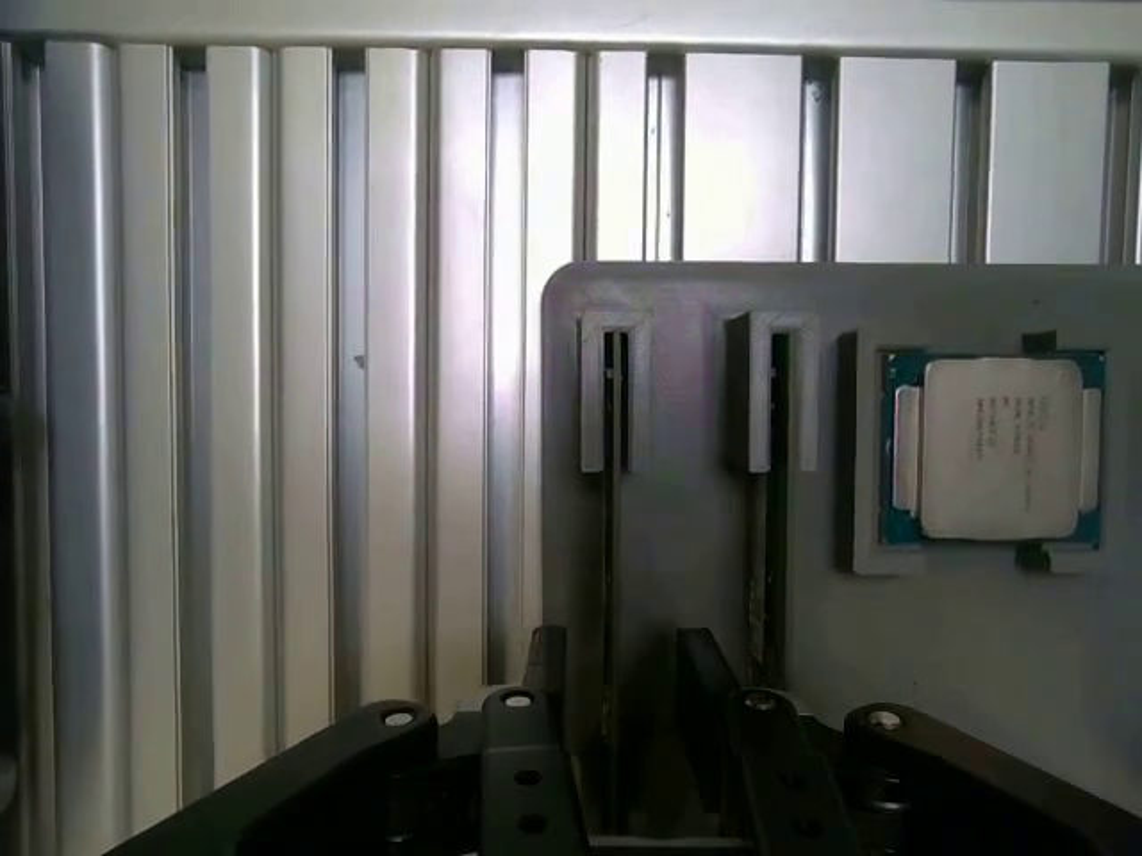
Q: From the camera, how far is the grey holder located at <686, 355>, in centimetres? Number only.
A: 17.3
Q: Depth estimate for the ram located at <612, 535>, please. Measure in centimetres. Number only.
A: 16.8
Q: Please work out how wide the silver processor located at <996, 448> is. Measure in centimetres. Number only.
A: 5.2
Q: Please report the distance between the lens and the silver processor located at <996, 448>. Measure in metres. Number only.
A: 0.161
